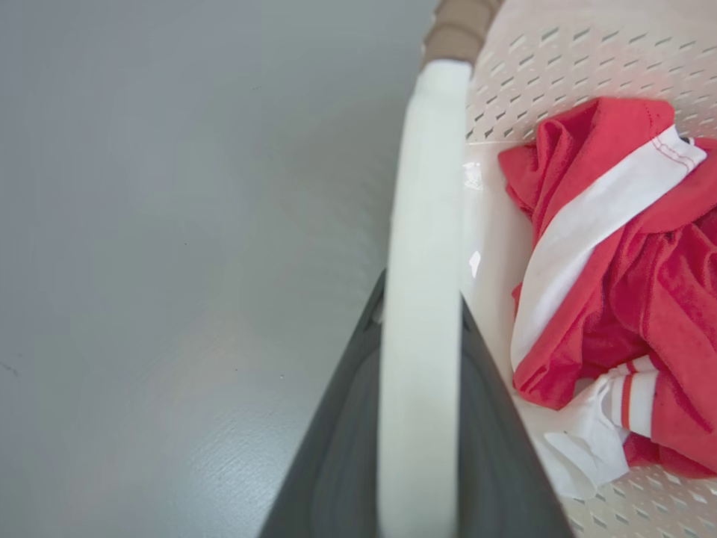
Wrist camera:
Q1. Estimate the camera's range to the surface at (663, 204). In centimetres, please. Tell me briefly.
A1. The surface at (663, 204) sits about 14.2 centimetres away.

Q2. The surface at (213, 128) — depth, in centimetres? Tell me briefly.
A2. Close to 22.8 centimetres.

Q3. So is the surface at (269, 158) further from the camera than 30 centimetres, would you say? True or false?
A3. false

Q4. Please compare the surface at (284, 226) and the surface at (592, 451) and say which is nearer to the camera. Tell me briefly.
A4. The surface at (592, 451) is closest.

Q5. Kindly provide the distance between the surface at (594, 435) and the surface at (592, 451). In centimetres, please. Tell me briefly.
A5. Roughly 0.8 centimetres.

